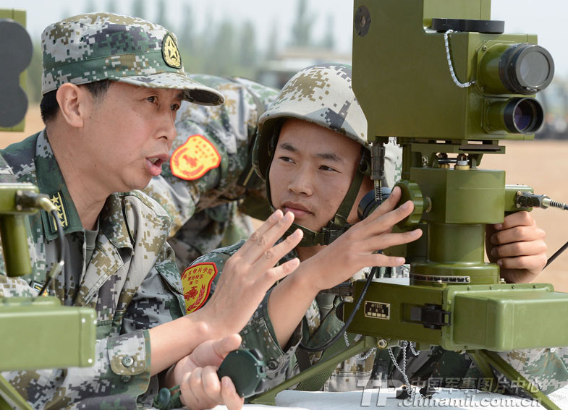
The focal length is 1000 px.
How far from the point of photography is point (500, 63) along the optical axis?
2381mm

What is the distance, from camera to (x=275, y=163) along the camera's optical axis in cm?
354

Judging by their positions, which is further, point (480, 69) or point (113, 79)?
point (113, 79)

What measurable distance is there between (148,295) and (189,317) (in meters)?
0.43

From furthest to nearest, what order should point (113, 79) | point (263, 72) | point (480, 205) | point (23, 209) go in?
point (263, 72)
point (113, 79)
point (480, 205)
point (23, 209)

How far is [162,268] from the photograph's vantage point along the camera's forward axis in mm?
3223

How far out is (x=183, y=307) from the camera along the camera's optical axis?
3163 millimetres

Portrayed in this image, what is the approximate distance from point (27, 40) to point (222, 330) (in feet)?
3.42

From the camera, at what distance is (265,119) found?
3.68 metres

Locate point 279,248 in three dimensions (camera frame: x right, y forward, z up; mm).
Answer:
(-11, 2559, -111)

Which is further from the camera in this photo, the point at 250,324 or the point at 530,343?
the point at 250,324

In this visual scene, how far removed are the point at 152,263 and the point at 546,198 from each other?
4.13 feet

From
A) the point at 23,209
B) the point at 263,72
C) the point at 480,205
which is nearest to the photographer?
the point at 23,209

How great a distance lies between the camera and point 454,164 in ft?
8.46

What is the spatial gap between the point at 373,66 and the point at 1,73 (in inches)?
42.8

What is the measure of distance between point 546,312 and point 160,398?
991 mm

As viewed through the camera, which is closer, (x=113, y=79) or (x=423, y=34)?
(x=423, y=34)

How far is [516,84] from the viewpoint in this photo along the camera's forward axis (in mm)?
2376

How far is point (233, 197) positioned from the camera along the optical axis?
5.64 metres

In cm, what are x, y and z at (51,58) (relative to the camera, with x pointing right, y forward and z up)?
(-72, 310, 45)

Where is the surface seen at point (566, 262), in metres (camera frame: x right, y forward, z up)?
(3.71, 13.16, -0.76)

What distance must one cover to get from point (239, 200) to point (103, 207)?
268cm

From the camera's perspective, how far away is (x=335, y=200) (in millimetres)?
3516
